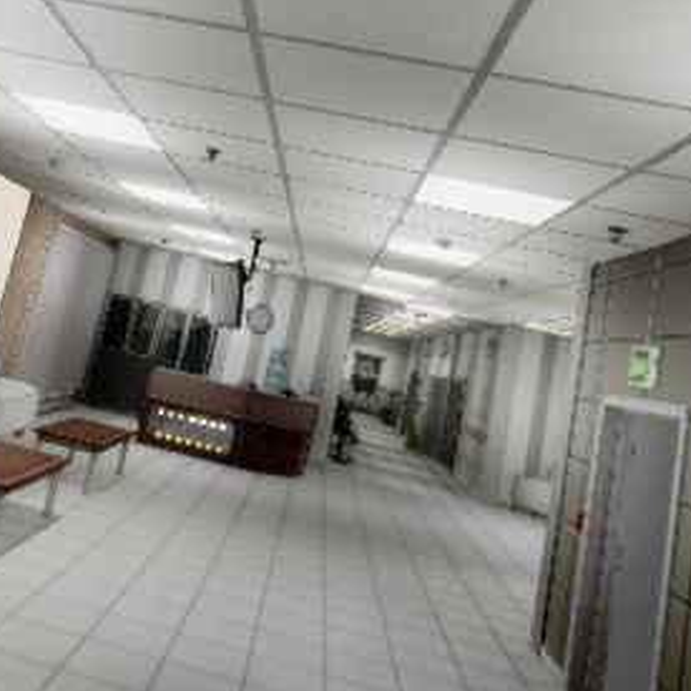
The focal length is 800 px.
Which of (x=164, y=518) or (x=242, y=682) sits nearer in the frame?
(x=242, y=682)

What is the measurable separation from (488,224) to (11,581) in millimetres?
4447

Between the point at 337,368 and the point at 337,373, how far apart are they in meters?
0.10

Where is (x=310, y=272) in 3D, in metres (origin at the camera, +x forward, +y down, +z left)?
(14.16, -1.35, 0.65)

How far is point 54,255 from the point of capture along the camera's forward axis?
1230cm

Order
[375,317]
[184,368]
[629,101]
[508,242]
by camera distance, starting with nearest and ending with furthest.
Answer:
1. [629,101]
2. [508,242]
3. [184,368]
4. [375,317]

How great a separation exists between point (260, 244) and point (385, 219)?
372cm

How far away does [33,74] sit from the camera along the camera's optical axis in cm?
467

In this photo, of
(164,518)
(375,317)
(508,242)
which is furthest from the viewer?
(375,317)

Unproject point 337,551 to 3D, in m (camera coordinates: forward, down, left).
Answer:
(9.32, 2.08, 0.14)

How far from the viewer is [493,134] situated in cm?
421

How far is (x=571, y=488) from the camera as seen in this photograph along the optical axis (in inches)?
289

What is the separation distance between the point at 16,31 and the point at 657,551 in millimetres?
5824

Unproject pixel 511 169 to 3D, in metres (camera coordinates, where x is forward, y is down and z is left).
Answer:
(4.84, -1.08, -0.98)

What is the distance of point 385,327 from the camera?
28527 millimetres

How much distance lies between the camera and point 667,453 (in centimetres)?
678

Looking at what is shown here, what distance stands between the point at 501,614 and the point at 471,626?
806 mm

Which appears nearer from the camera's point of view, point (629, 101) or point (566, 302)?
point (629, 101)

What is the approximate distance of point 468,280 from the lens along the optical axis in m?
10.6

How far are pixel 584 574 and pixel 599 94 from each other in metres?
4.36

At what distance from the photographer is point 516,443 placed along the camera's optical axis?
648 inches

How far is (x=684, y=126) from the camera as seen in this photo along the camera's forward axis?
3603mm
